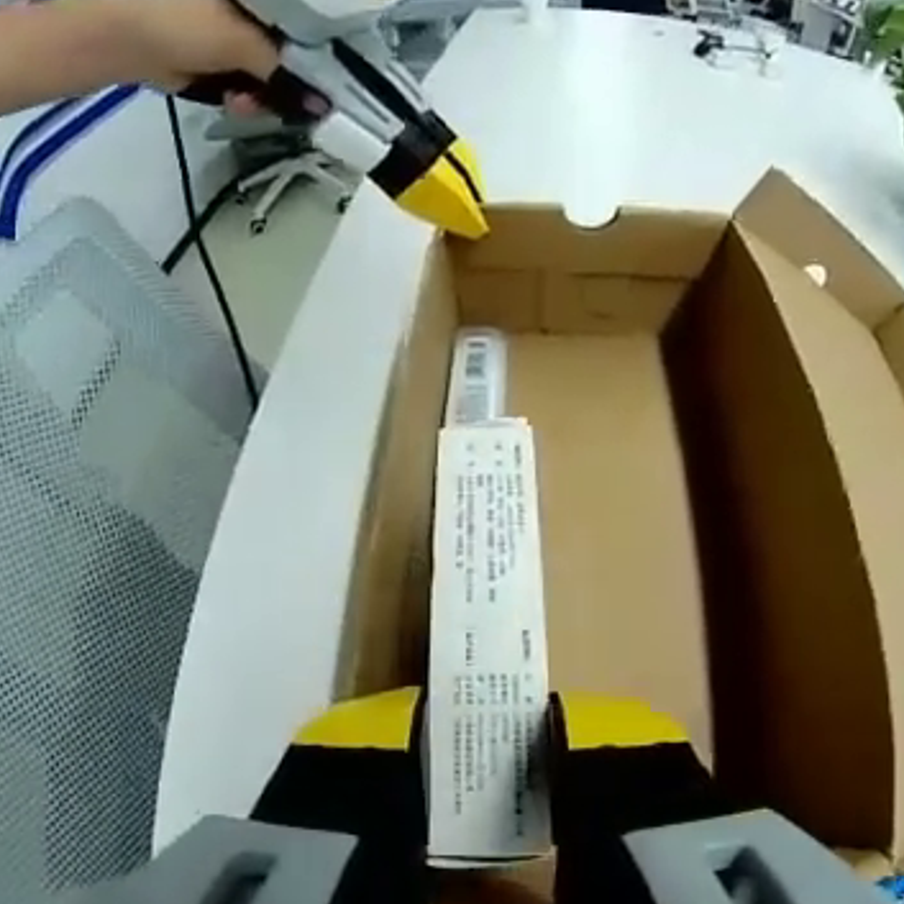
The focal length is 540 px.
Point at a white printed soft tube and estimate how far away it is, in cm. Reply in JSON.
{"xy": [487, 582], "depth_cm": 13.1}
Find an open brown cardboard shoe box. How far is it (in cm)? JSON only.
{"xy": [833, 490], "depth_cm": 16.0}
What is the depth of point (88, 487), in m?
0.222
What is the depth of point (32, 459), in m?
0.193
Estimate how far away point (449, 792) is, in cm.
10.0
